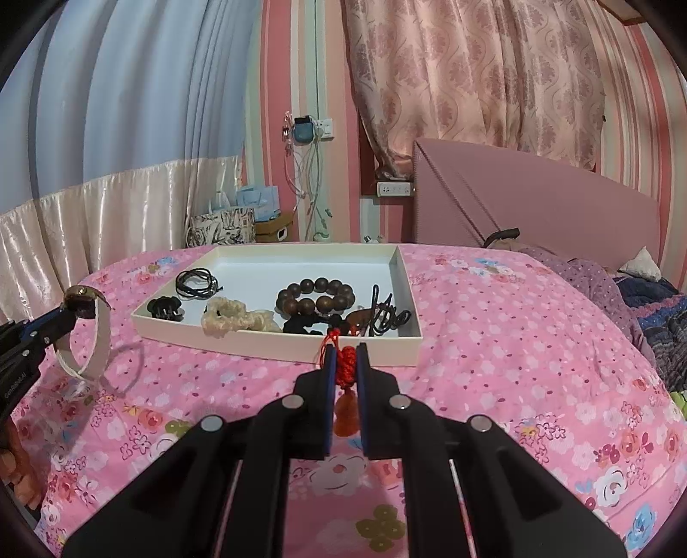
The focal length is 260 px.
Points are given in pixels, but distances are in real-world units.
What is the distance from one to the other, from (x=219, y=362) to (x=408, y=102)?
1117mm

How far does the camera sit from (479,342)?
23.7 centimetres

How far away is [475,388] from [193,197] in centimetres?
93.2

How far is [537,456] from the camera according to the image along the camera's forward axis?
4.58 inches

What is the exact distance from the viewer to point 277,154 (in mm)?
1070

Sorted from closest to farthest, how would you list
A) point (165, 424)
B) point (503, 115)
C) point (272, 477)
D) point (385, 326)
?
1. point (272, 477)
2. point (165, 424)
3. point (385, 326)
4. point (503, 115)

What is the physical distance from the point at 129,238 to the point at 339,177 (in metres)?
0.853

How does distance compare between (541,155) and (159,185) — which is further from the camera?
(541,155)

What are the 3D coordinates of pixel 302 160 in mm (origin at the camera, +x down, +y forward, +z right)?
(-532, 1073, -179)

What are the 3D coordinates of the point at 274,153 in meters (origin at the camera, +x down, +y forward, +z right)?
(-0.578, 1.068, -0.313)

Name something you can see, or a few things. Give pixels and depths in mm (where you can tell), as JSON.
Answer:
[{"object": "black clip", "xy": [165, 307], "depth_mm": 262}, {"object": "orange pendant", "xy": [346, 414], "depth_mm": 104}, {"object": "pink headboard", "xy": [536, 205], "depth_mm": 923}, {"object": "pillow", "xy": [644, 274]}, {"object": "dark bead bracelet", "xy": [316, 296]}, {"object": "bedspread", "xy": [493, 343], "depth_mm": 234}]

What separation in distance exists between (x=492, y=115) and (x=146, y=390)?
4.491ft

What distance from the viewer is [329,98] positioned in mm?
938

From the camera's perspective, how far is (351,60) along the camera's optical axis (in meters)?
0.824

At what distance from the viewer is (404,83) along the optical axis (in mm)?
839

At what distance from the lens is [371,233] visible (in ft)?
3.875

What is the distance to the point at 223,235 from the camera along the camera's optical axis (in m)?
0.797

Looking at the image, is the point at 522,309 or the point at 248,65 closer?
the point at 522,309
